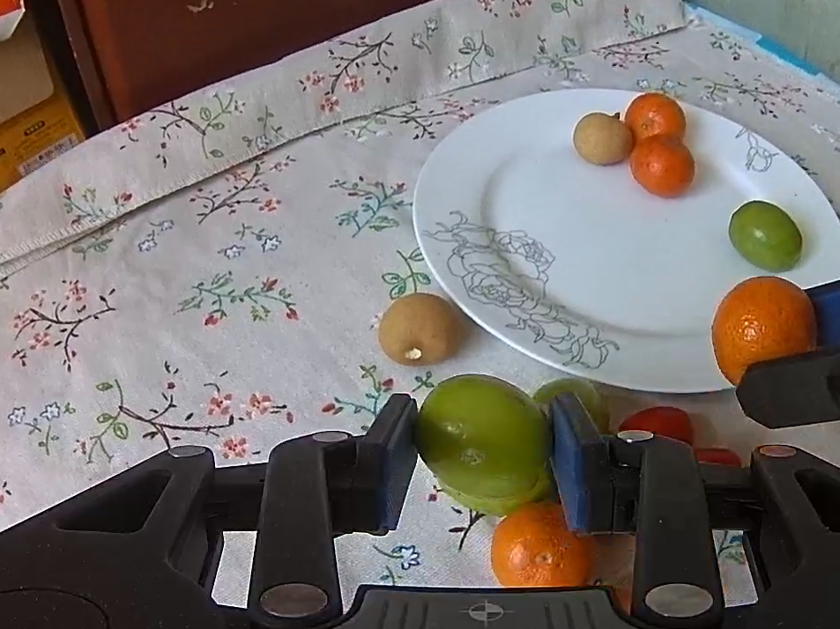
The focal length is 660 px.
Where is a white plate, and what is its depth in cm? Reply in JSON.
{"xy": [602, 279], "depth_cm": 27.8}
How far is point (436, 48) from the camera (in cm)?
38.8
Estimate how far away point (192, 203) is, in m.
0.317
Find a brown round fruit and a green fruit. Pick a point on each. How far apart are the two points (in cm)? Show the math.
Brown round fruit: pixel (421, 327), depth ≈ 23.7 cm
Green fruit: pixel (763, 232), depth ≈ 27.1 cm
Difference across the image ≈ 14.9 cm
Depth difference = 27.1 − 23.7 = 3.4 cm
Distance = √(difference across the image² + depth difference²) = √(14.9² + 3.4²) = 15.3 cm
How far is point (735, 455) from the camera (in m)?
0.209
